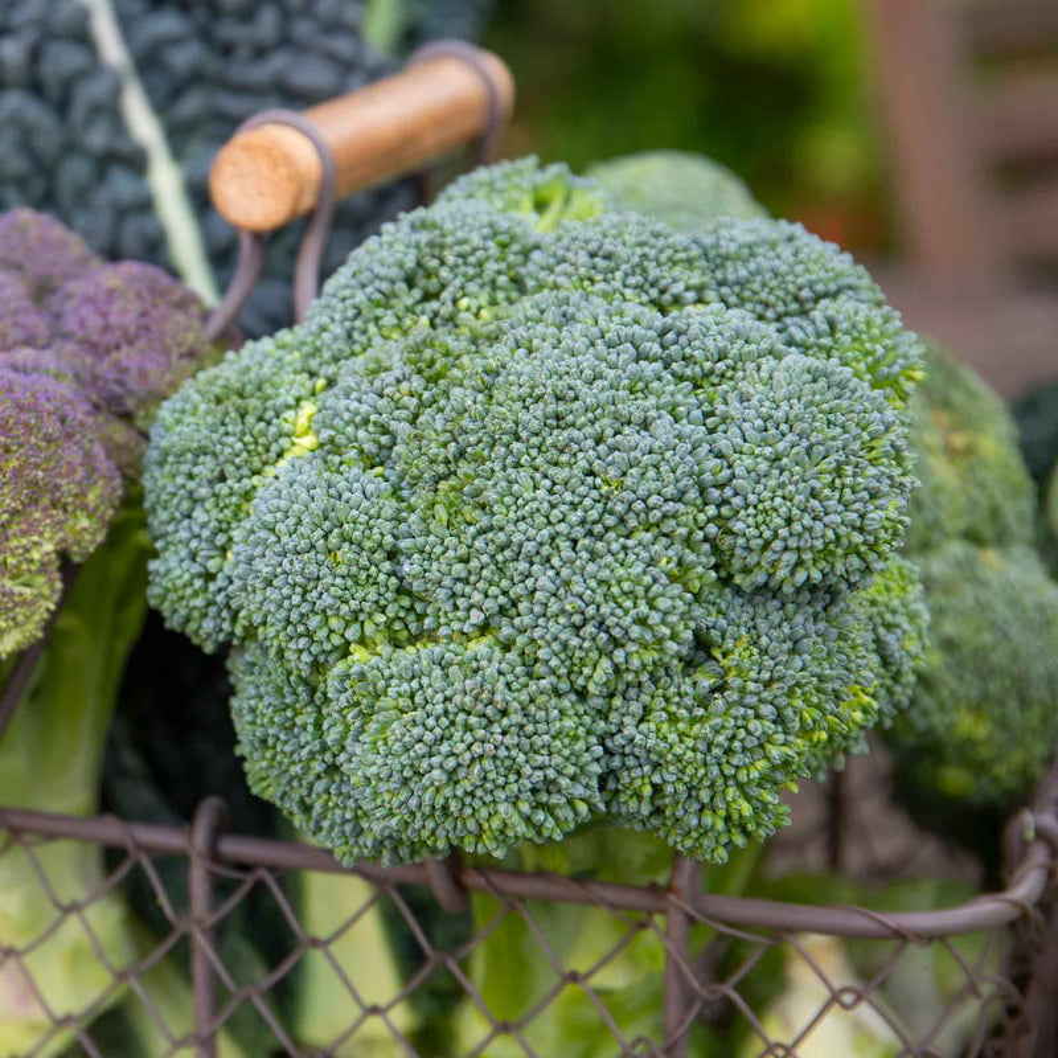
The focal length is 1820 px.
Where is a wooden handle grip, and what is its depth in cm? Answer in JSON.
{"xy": [357, 139], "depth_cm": 44.1}
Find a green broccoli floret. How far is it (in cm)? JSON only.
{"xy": [548, 524], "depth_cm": 36.4}
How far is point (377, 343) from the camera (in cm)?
39.2
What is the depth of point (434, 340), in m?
0.389
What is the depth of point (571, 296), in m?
0.389
